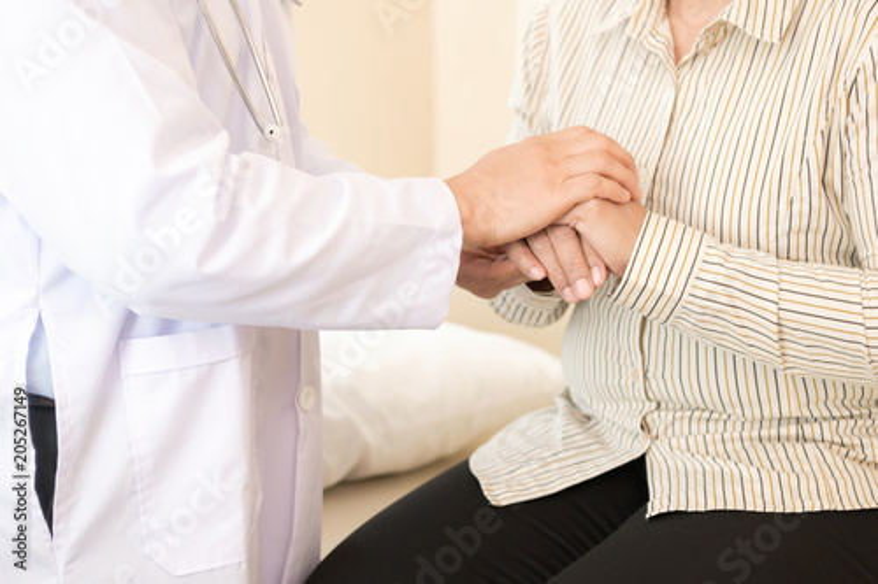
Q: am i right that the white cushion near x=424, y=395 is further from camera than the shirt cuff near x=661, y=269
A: Yes.
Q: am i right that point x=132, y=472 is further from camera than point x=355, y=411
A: No.
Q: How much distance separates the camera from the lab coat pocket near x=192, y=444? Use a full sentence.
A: From where the picture was taken, the lab coat pocket near x=192, y=444 is about 1.29m away.
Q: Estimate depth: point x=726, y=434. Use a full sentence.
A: Looking through the camera, point x=726, y=434 is about 1.42m away.
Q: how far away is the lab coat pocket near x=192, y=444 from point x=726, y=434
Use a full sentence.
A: From point x=726, y=434 to the lab coat pocket near x=192, y=444 it is 0.50m.
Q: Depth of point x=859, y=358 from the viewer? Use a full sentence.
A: The depth of point x=859, y=358 is 1.32m.
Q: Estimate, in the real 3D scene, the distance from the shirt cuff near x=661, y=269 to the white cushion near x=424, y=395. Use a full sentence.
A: The shirt cuff near x=661, y=269 and the white cushion near x=424, y=395 sit about 0.63m from each other.
